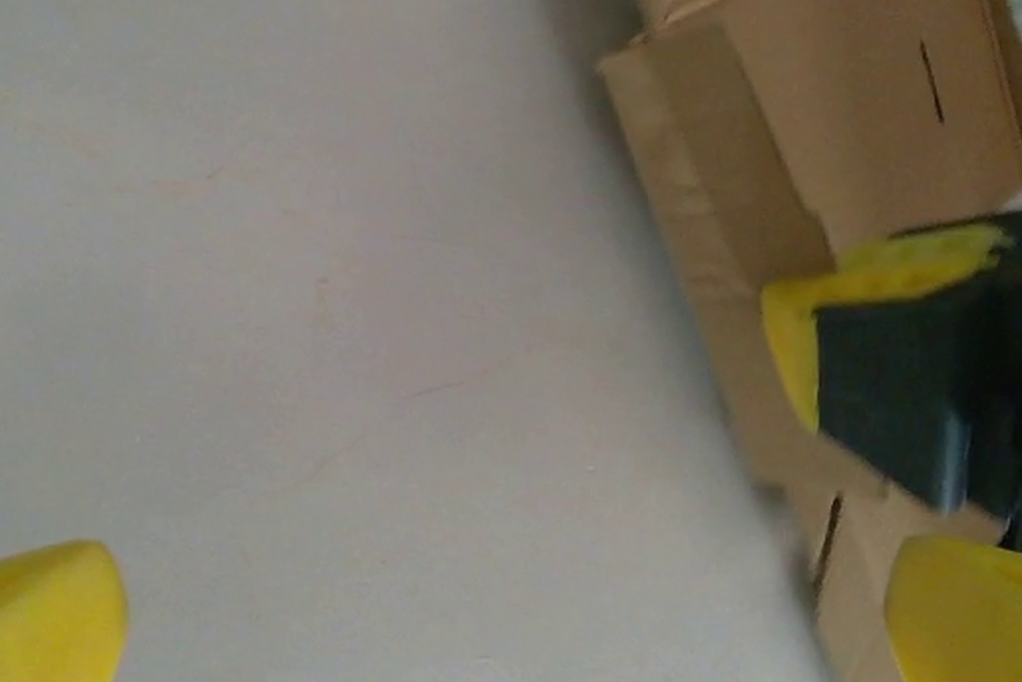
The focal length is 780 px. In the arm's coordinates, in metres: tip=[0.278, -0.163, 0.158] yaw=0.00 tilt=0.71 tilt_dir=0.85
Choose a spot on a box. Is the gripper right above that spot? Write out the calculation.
Box: at (828, 90)
Going straight down, the gripper lands at: (252, 448)
Gap right in the image ≈ 0.228 m
Gap up in the image ≈ 0.129 m
Image right, in the arm's axes = (cos(yaw), sin(yaw)) = (cos(0.00), sin(0.00)) = (1.000, 0.000)
Image up, in the arm's axes = (-sin(yaw), cos(yaw)) = (0.000, 1.000)
Move = gap right × image right + gap up × image up = 0.228 × (1.000, 0.000) + 0.129 × (0.000, 1.000) = (0.228, 0.129) m
Target = tip + move = (0.278, -0.163) + (0.228, 0.129) = (0.506, -0.034) m
Length of the move = √(0.228² + 0.129²) = 0.262 m
Lined up (within 0.02 m)? 0.262 ≥ 0.02, so no
